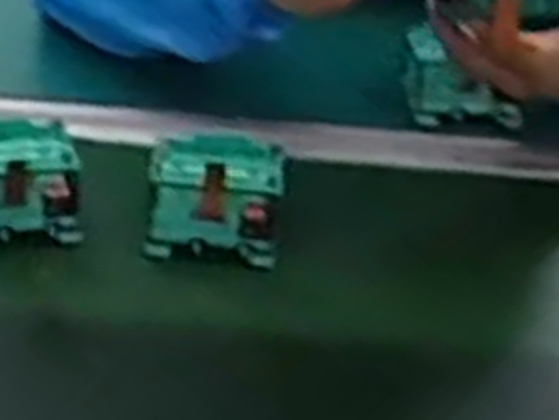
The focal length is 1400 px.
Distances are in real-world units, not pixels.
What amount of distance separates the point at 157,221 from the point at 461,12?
7.97 inches

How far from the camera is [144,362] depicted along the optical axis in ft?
2.357

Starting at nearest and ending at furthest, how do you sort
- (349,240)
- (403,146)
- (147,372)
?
(147,372)
(349,240)
(403,146)

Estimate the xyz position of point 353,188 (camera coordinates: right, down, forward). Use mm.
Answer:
(44, -13, 846)

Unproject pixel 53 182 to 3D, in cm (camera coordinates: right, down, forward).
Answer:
(-12.4, -1.5, 76.2)

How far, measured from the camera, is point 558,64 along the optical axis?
2.634 feet

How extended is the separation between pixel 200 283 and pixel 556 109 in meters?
0.283

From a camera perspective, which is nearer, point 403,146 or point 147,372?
point 147,372

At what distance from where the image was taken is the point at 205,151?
77.6 cm

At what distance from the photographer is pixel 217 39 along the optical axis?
0.873 meters

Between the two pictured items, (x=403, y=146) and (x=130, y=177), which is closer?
(x=130, y=177)

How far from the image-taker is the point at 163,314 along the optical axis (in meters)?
0.735

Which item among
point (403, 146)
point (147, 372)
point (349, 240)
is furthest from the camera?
point (403, 146)

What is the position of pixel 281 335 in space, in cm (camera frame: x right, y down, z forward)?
(0.1, 6.6, 73.4)

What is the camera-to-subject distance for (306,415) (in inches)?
28.24

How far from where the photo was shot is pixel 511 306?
772 millimetres

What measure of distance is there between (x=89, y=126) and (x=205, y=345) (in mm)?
193

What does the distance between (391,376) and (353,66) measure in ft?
0.914

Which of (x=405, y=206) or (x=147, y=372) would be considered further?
(x=405, y=206)

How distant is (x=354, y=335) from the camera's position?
0.743m

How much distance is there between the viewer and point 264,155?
79.0cm

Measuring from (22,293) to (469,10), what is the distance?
0.288m
